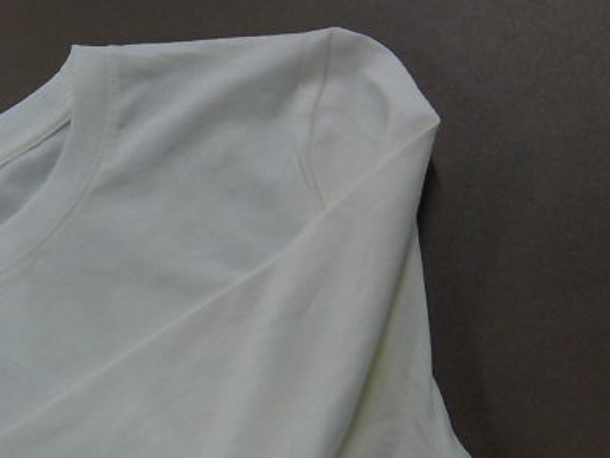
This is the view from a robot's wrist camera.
what depth is the spot at pixel column 130, row 32 at
A. 11.8 centimeters
B. 65.2 centimeters
C. 20.9 centimeters
D. 36.9 centimeters
D
Quick one: depth of the spot at pixel column 249, row 366?
A. 31.6 centimeters
B. 49.6 centimeters
A
Find the real distance, not the image one, between the spot at pixel column 337, row 163 and the spot at pixel column 249, row 366.
A. 9.6 centimeters
B. 4.9 centimeters
C. 2.5 centimeters
D. 18.8 centimeters
A
How far is the spot at pixel column 355, row 297 located from the spot at pixel column 202, row 118?
A. 6.5 centimeters
B. 11.3 centimeters
B
Can you estimate how far the spot at pixel column 366, row 74 is from the spot at pixel column 345, row 208?
A. 12.6 centimeters
B. 5.9 centimeters
C. 1.3 centimeters
D. 2.7 centimeters
B
what depth is the spot at pixel column 202, row 118 at
A. 66.3 centimeters
B. 34.8 centimeters
B
Find the distance between the spot at pixel column 366, row 74 and the camera.
A. 19.0 centimeters
B. 55.3 centimeters
C. 32.4 centimeters
C
